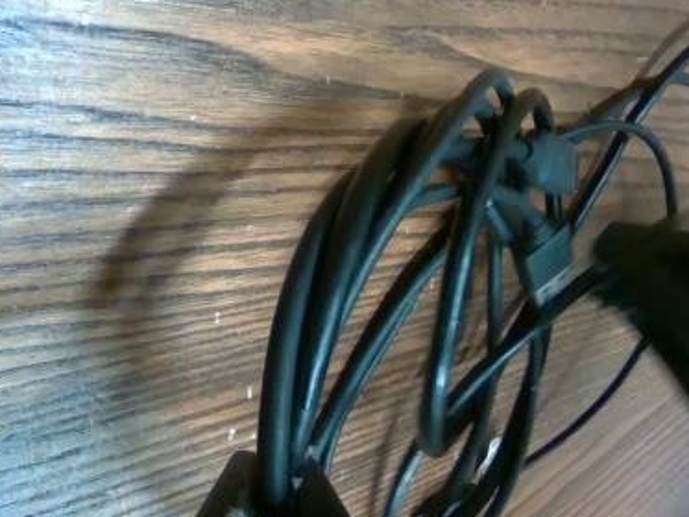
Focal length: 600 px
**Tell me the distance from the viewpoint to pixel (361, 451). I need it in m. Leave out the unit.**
0.175

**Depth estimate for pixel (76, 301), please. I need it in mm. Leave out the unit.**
109

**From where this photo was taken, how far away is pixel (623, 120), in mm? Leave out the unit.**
218

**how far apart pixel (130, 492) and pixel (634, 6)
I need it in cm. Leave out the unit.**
21.8

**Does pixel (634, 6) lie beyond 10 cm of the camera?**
yes

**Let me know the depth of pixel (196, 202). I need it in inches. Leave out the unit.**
4.8

